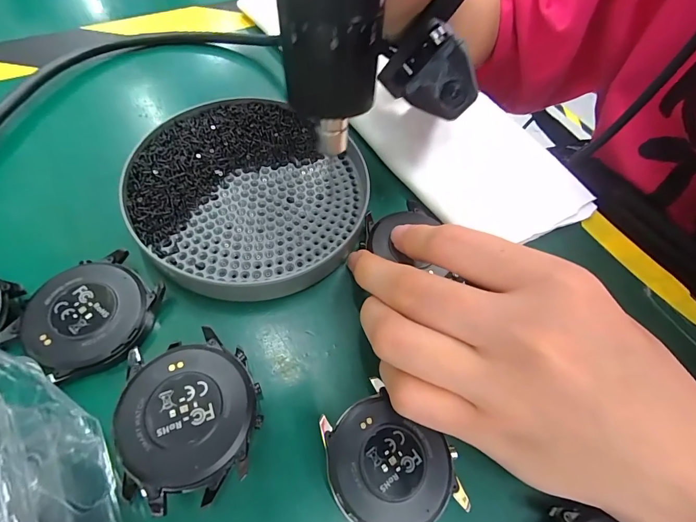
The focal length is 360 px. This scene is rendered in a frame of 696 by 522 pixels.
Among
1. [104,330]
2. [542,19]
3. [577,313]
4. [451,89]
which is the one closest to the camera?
[577,313]

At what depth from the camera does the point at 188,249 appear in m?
0.163

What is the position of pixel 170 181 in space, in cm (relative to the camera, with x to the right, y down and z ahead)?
(-8.5, -3.8, 17.2)

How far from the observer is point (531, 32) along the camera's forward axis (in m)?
0.250

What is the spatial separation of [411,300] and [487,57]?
234mm

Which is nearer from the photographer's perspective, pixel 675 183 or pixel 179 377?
pixel 179 377

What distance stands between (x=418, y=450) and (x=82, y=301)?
0.142m

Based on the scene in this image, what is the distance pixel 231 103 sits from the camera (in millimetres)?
199

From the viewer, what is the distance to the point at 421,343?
11.7 cm

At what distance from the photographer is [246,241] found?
168 millimetres

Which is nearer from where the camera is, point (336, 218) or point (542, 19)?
point (336, 218)

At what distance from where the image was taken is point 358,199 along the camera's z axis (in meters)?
0.189

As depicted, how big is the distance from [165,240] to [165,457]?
0.090 metres

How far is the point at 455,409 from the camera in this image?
0.387 feet

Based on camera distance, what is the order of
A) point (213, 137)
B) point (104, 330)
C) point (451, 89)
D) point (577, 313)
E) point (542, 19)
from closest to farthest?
point (577, 313)
point (104, 330)
point (451, 89)
point (213, 137)
point (542, 19)

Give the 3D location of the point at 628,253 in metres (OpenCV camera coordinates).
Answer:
(0.158, -0.004, 0.202)

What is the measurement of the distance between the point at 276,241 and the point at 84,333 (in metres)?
0.083

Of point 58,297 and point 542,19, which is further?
point 542,19

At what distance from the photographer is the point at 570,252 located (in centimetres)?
20.5

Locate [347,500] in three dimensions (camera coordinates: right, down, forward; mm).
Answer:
(0, 81, 122)

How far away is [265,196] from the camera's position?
18.3 centimetres

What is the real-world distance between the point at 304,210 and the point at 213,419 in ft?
0.337
